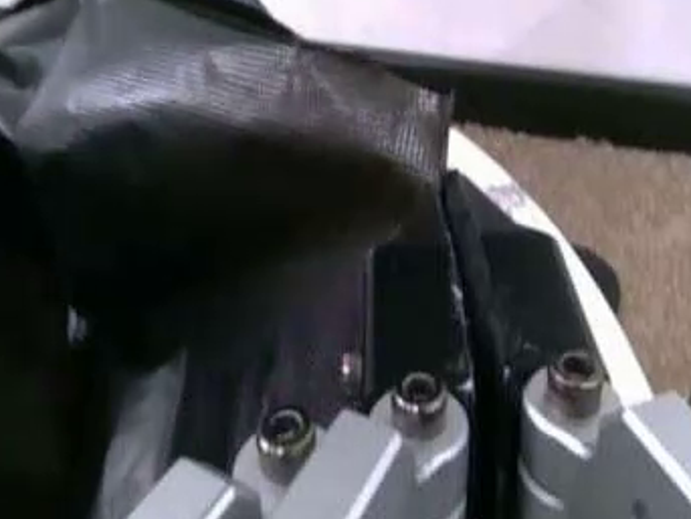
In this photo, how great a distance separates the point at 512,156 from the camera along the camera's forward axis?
0.544 metres

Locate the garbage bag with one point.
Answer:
[205,146]

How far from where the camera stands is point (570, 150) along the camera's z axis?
54.1 cm

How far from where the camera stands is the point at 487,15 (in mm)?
498

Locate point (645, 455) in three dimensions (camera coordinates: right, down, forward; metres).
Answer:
(0.034, 0.016, 0.073)

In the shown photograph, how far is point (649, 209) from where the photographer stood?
50.9 cm

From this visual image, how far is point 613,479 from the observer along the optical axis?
78 mm

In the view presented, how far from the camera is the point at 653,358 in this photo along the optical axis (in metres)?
0.452

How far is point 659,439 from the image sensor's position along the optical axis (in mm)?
72

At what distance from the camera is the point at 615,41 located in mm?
484
